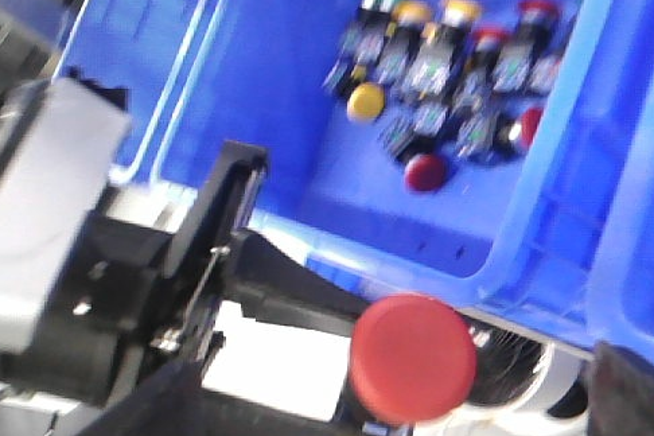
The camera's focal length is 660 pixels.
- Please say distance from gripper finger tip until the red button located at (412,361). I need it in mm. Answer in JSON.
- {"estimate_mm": 72}
